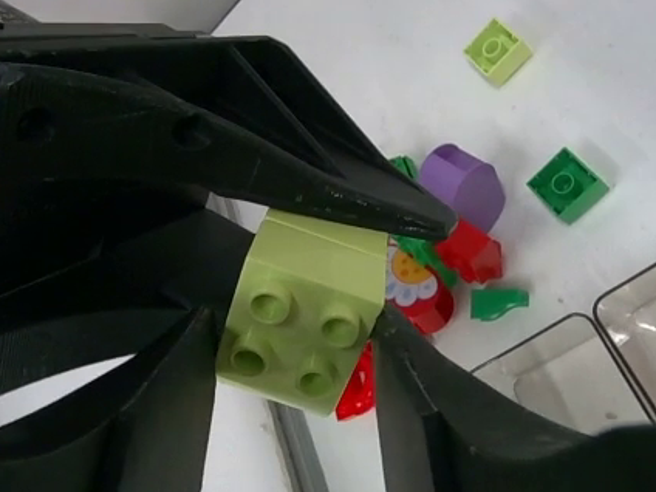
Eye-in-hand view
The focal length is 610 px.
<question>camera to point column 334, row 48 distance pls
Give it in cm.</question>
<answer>about 54.4 cm</answer>
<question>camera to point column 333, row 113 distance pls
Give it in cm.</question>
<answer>about 18.3 cm</answer>
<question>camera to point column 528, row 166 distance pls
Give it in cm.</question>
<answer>about 40.2 cm</answer>
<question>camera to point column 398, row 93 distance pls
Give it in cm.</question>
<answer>about 48.6 cm</answer>
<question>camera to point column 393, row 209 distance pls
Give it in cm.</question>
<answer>about 16.1 cm</answer>
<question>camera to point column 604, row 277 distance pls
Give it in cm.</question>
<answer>about 35.7 cm</answer>
